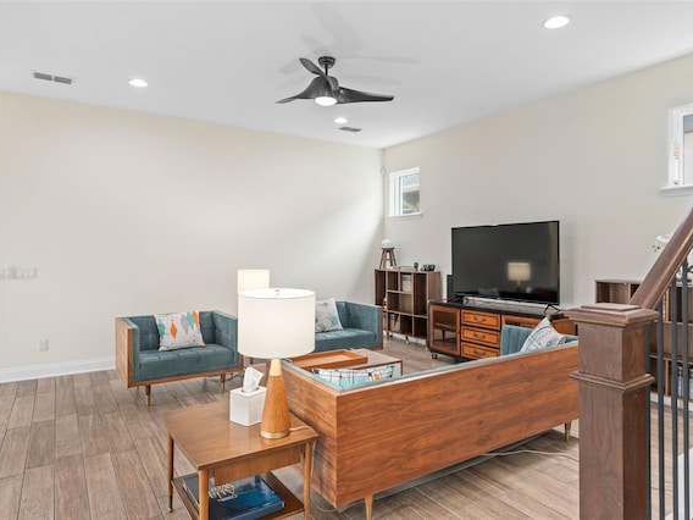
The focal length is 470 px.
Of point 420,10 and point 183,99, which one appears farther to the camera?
point 183,99

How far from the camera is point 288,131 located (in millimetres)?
6362

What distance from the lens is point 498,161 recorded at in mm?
5558

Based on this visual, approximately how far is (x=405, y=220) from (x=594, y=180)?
300 cm

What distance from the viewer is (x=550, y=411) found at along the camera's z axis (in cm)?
298

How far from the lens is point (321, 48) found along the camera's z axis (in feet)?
12.3

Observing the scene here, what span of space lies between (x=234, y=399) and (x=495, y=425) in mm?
1488

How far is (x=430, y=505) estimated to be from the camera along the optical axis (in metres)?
2.49

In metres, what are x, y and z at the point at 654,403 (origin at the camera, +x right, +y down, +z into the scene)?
(2.59, 1.20, 3.85)

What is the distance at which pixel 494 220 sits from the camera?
5.62m

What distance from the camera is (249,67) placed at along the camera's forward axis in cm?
416

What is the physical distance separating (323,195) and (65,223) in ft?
10.8

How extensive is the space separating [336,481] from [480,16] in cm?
308

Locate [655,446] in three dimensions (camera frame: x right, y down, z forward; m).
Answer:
(2.04, 1.23, 3.03)

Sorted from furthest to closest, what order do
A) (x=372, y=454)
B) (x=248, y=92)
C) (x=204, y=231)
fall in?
(x=204, y=231) > (x=248, y=92) > (x=372, y=454)

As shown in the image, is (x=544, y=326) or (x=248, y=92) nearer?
(x=544, y=326)

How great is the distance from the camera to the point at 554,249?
458cm

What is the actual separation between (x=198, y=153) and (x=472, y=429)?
15.7ft

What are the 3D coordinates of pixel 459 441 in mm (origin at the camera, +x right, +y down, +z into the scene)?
(619, 992, 2547)

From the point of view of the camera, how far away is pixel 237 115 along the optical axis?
18.5ft

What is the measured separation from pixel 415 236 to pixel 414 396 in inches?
186

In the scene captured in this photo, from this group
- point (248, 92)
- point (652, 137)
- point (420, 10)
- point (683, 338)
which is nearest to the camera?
point (683, 338)

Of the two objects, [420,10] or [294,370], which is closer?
[294,370]
